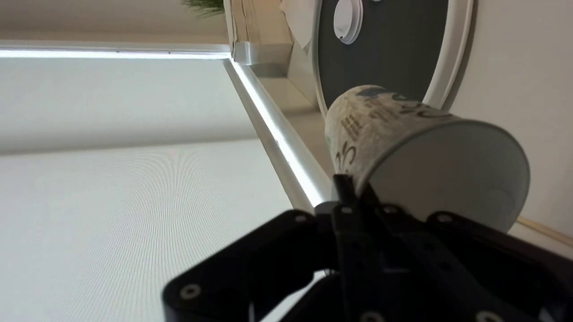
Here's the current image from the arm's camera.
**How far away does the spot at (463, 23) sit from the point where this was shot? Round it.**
Roughly 15 in.

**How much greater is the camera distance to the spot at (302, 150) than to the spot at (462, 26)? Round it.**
14 in.

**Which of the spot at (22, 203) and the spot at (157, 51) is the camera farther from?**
The spot at (157, 51) is deeper.

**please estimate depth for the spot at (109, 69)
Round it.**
Maybe 49 in.

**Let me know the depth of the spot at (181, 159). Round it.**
It's about 32 in away.

